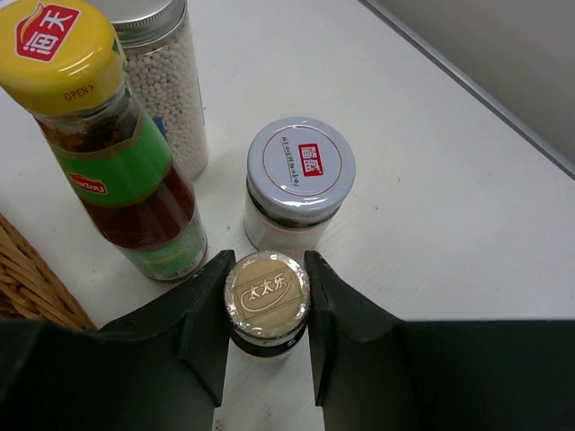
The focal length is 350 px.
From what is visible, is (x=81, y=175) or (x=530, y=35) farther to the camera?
(x=530, y=35)

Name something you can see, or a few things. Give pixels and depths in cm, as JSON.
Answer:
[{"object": "tray", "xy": [27, 278], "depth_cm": 18.6}, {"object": "grey-lidded jar", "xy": [299, 179], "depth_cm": 19.2}, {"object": "small gold-lidded jar", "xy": [266, 291], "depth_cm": 10.8}, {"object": "bead jar", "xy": [166, 86], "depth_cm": 18.7}, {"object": "green bottle", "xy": [112, 153], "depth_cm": 11.6}]

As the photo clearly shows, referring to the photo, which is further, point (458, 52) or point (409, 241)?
point (458, 52)

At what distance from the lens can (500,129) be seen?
1.141 feet

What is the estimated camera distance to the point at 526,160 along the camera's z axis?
337 mm

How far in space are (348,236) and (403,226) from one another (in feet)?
0.165

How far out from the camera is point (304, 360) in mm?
246

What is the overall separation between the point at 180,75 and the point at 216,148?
0.373 ft

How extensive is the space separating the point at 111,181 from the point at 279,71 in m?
0.261

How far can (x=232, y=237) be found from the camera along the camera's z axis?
0.274 m

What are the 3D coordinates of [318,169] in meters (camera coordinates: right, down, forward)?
(0.021, -0.029, 0.195)

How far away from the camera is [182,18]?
167 mm

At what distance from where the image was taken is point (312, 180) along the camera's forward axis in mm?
192

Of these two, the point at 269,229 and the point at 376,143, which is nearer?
the point at 269,229

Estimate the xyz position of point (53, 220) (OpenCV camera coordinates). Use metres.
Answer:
(-0.172, 0.000, 0.262)

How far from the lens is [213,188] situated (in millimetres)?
287

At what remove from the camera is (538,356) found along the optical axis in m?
0.030
